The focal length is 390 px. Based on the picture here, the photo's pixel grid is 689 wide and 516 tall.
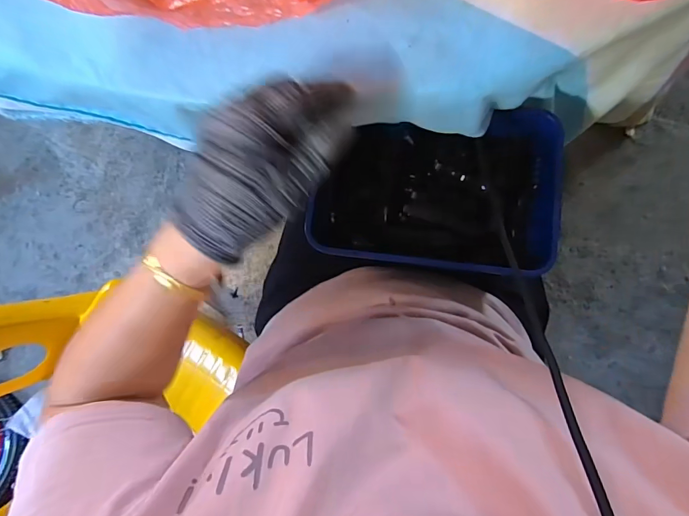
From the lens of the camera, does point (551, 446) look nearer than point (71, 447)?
Yes

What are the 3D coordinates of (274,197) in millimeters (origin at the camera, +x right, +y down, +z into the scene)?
(-38, -34, 222)

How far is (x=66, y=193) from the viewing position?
1.191m

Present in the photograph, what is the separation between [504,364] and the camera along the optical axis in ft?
0.905

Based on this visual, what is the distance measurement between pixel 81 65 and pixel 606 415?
416 mm

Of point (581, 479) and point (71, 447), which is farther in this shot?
point (71, 447)

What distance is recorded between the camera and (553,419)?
222 mm

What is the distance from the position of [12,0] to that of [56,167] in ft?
3.622

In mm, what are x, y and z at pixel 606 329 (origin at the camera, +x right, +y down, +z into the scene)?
(717, 196, 1025)

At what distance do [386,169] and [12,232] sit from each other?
1289 mm

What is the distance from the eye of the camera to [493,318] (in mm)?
426

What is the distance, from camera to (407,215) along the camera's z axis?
399 millimetres

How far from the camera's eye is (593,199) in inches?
38.73

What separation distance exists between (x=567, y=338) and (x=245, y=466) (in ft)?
3.363

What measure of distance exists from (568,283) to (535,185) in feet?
2.444

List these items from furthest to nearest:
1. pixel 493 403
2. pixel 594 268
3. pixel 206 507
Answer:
1. pixel 594 268
2. pixel 493 403
3. pixel 206 507

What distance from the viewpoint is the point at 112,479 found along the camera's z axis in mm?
224

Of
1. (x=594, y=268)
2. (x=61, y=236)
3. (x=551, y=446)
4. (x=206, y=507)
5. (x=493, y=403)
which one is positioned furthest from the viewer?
(x=61, y=236)

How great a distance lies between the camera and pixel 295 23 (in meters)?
0.267

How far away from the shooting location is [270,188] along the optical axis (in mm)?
220

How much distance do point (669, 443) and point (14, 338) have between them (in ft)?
2.665

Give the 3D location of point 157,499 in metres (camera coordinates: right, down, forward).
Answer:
(-0.092, 0.120, 0.197)

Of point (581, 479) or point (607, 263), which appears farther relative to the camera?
point (607, 263)
